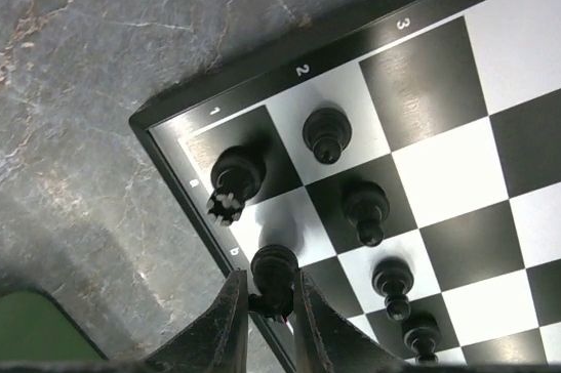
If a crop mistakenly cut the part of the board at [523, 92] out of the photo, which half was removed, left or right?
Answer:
right
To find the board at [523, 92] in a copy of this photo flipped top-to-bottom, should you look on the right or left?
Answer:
right
